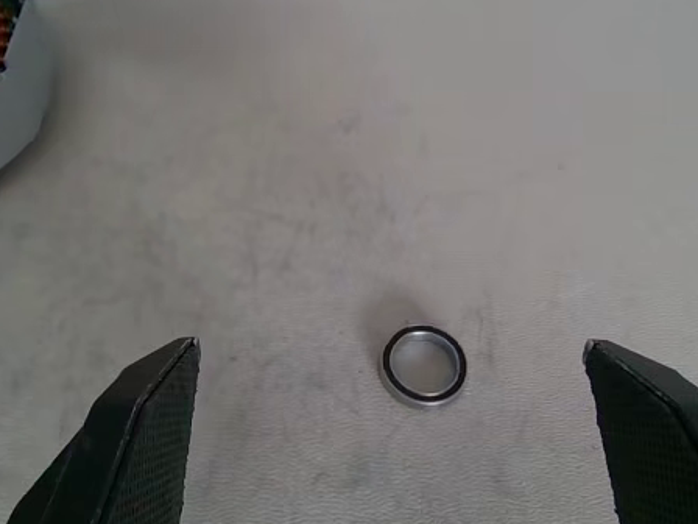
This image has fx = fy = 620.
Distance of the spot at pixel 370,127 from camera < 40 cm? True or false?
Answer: True.
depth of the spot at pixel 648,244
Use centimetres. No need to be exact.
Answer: 17 cm.
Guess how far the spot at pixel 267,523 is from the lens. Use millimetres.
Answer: 126 mm.
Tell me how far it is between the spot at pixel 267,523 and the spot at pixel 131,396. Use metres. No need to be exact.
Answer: 0.06 m.
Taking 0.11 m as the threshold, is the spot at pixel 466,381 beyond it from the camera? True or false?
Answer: True.
